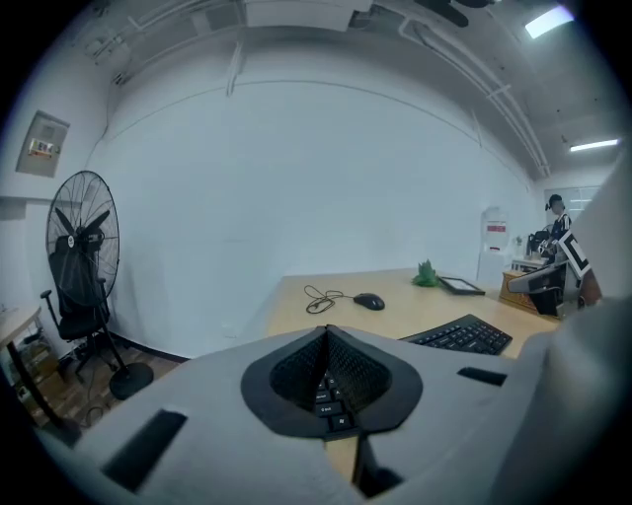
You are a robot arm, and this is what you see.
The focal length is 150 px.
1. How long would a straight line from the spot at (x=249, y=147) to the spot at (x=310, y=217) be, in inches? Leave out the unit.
21.5
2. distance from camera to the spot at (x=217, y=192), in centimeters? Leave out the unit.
70.9
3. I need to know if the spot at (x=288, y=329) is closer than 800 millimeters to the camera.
yes
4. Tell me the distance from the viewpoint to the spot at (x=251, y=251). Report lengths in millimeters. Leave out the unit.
775
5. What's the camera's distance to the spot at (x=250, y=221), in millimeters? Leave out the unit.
757
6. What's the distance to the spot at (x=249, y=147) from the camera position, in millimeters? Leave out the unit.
702
